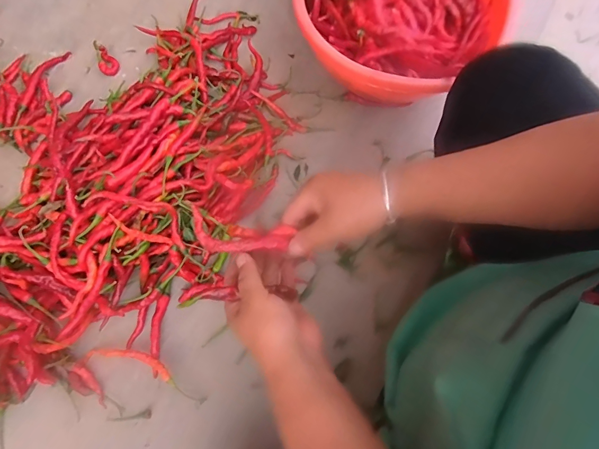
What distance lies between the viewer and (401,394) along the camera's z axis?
36.6cm

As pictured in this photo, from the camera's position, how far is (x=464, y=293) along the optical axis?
387 mm

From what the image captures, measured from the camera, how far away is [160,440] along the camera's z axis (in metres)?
0.472

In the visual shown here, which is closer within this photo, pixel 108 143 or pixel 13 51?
pixel 108 143

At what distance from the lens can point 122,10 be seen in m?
0.721

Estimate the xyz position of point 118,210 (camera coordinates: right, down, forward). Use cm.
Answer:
(-21.8, -1.7, 47.3)

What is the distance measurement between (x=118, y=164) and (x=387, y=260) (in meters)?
0.381

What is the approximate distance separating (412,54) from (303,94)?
200mm

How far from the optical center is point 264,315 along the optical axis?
326mm

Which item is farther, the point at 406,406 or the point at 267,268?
the point at 267,268

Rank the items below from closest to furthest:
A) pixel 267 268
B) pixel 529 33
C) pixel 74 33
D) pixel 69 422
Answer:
pixel 267 268, pixel 69 422, pixel 74 33, pixel 529 33

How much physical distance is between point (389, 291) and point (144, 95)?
441 millimetres

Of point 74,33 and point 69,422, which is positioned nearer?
point 69,422

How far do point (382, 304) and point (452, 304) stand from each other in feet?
0.540

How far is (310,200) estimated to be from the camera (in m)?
0.364

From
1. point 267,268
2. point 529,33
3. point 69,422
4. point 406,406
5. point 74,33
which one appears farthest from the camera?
point 529,33

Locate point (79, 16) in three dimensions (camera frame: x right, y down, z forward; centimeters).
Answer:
(-39.9, -37.9, 71.1)

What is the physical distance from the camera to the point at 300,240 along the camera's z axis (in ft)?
1.216

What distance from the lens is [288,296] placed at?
1.229ft

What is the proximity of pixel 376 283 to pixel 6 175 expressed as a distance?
56.8 cm

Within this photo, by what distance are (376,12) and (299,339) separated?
18.23 inches

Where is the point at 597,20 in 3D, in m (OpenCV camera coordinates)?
(0.714, -0.488, 0.936)

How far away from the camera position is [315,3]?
580 millimetres
